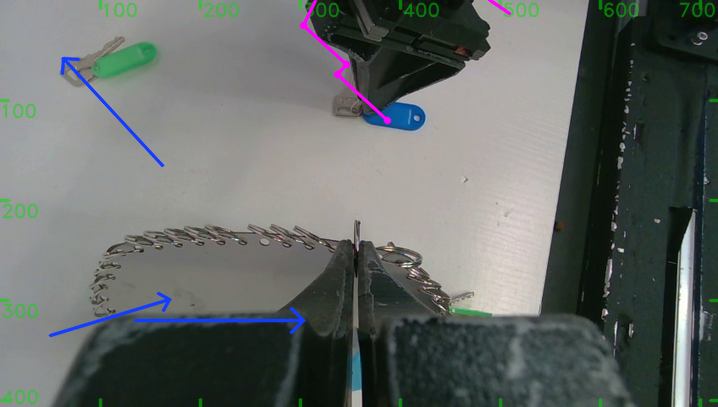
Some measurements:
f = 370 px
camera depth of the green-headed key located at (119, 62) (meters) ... 0.277
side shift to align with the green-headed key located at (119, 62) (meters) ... left 0.183
